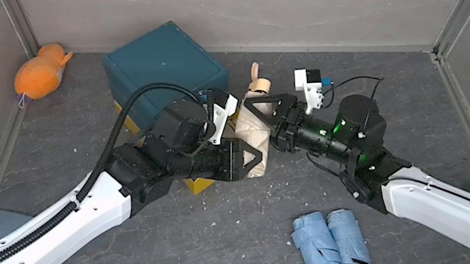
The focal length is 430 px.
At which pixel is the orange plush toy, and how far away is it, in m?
(37, 78), 1.076 m
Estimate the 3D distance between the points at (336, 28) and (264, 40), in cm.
20.6
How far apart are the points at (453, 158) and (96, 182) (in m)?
0.856
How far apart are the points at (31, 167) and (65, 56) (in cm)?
31.0
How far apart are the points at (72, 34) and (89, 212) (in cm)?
84.1
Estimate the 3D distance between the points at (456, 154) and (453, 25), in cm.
38.7
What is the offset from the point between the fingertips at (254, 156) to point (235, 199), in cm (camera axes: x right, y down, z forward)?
-2.3, 12.7, 19.2
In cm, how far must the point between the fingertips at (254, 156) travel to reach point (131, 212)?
27.1
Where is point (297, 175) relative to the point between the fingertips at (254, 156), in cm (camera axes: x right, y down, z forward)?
12.0, 8.1, 23.3
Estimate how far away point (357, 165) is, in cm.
65.4
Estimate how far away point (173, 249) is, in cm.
87.7
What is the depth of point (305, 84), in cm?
75.2
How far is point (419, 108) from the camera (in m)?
1.107
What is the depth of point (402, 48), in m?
1.257
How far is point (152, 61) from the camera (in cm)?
90.3
